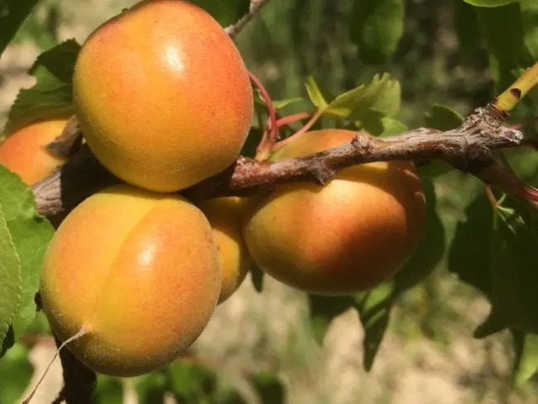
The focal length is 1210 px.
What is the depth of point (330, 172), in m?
0.291
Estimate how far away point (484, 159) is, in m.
0.275
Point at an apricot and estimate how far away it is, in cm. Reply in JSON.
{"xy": [162, 95], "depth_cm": 27.9}
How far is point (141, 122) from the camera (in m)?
0.277
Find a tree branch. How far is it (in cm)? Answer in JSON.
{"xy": [310, 168], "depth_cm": 29.1}
